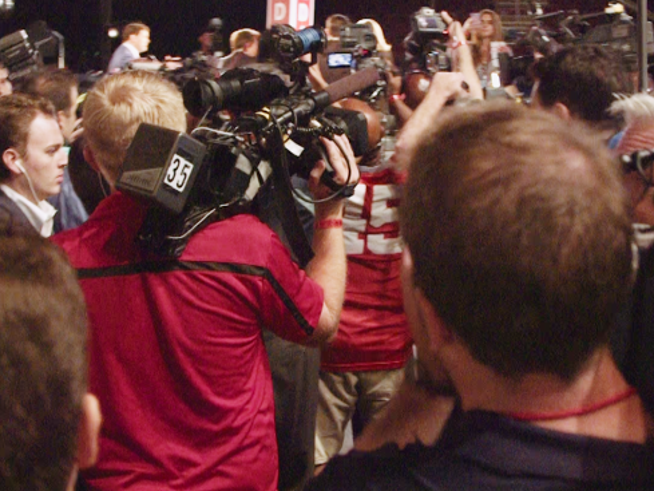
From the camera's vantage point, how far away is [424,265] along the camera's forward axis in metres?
0.98

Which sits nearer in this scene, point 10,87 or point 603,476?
point 603,476

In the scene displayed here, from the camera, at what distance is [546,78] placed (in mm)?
2785

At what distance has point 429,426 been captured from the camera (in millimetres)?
1080

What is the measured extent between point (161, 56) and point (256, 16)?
157cm

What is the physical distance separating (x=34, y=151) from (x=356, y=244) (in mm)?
1007

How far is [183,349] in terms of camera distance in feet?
5.87

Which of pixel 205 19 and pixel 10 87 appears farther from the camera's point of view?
pixel 205 19

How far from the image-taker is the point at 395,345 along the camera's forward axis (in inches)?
121

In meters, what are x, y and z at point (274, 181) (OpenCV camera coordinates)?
(-0.11, -0.13, 1.94)

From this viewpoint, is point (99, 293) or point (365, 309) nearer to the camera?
point (99, 293)

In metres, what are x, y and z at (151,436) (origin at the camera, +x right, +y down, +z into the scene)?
(-0.32, 0.35, 1.77)

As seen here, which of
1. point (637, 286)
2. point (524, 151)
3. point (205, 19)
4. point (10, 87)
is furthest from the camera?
point (205, 19)

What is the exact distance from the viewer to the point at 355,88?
2.25 m

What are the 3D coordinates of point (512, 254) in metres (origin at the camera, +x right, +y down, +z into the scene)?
(0.18, 0.01, 0.91)

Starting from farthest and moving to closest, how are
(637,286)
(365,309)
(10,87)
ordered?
(10,87)
(365,309)
(637,286)

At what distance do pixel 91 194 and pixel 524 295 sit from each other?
2.36m

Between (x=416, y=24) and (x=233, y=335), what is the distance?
230 centimetres

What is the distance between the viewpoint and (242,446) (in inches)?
72.4

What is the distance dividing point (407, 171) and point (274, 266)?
83 cm

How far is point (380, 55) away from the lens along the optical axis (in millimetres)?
3842

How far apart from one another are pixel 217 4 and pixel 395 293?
12.3 m

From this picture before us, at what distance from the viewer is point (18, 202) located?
2.78m
